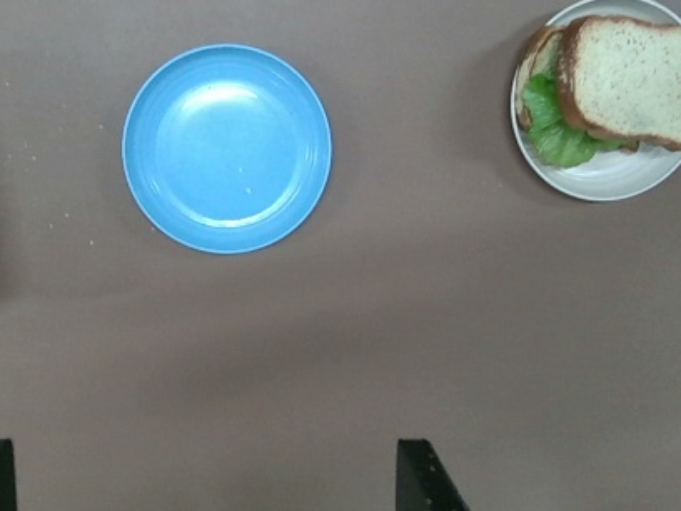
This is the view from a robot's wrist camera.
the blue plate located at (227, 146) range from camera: 633 millimetres
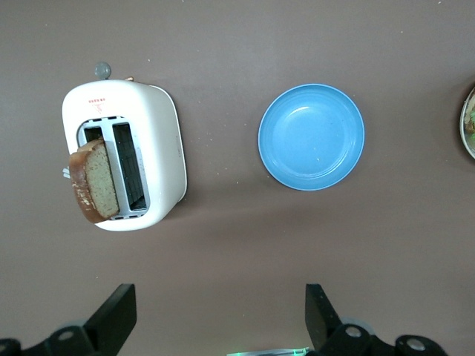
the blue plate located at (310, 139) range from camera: 555 millimetres
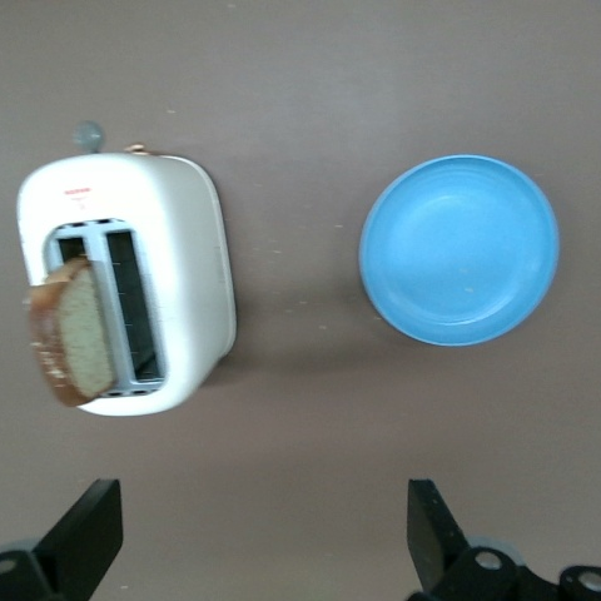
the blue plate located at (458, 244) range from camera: 515 millimetres
